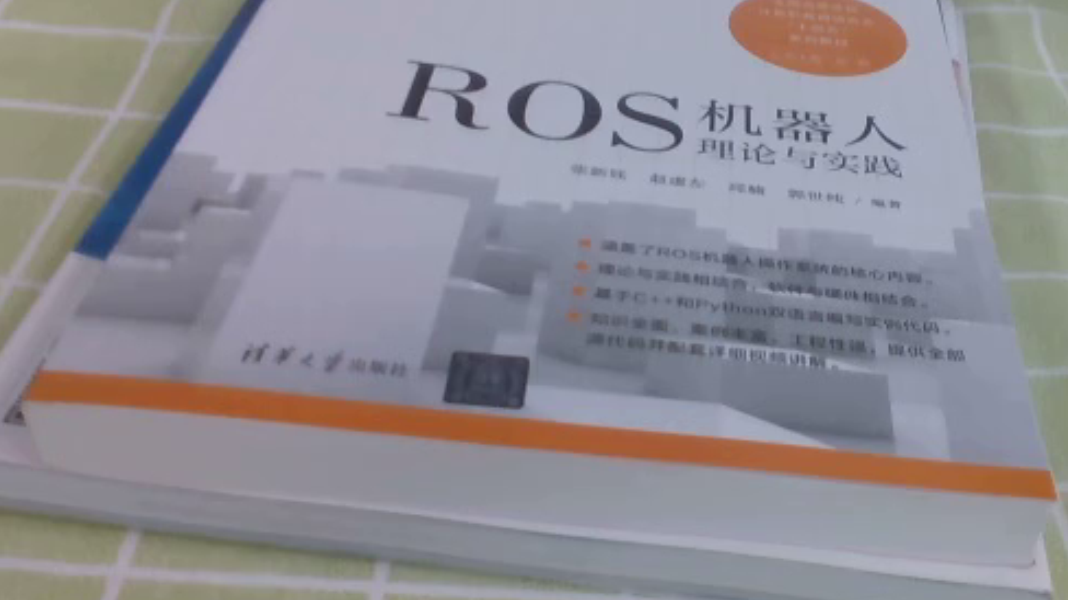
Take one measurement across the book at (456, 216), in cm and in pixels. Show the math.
Actual span ≈ 20.9 cm
Endpoints: (130, 171), (1006, 293)
Span in pixels = √((1006 − 130)² + (293 − 171)²) = 884 px
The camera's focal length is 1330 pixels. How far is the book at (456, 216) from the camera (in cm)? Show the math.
Depth = focal length × actual span ÷ span in pixels = 1330 × 20.9 ÷ 884 = 31.4 cm
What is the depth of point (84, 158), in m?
0.369
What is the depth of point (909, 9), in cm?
39.8
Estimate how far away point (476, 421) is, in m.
0.254
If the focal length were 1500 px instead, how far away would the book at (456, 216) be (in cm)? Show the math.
Depth = focal length × actual span ÷ span in pixels = 1500 × 20.9 ÷ 884 = 35.5 cm
